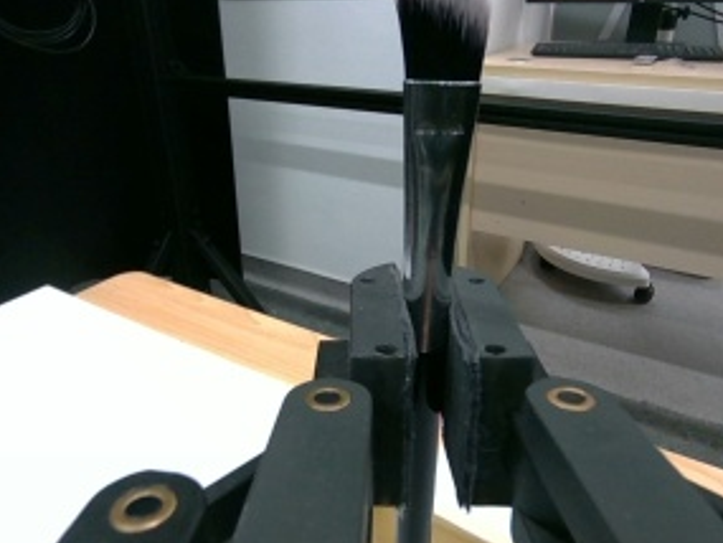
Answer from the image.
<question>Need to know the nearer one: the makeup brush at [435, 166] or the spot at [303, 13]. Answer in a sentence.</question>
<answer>Depth-wise, of the makeup brush at [435, 166] and the spot at [303, 13], the nearer is the makeup brush at [435, 166].</answer>
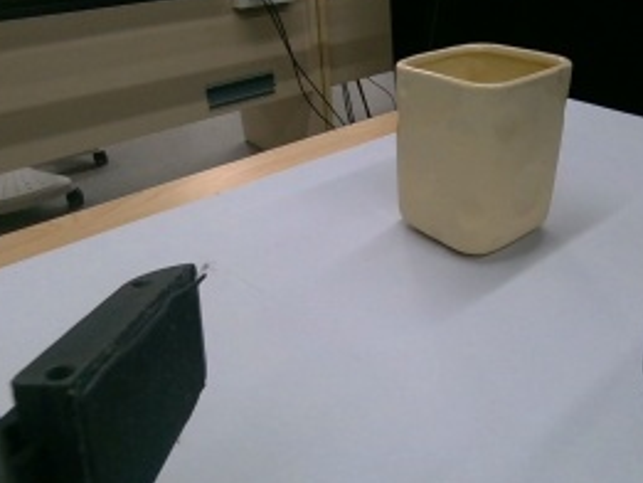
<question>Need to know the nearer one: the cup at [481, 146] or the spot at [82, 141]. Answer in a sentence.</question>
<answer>Depth-wise, of the cup at [481, 146] and the spot at [82, 141], the nearer is the cup at [481, 146].</answer>
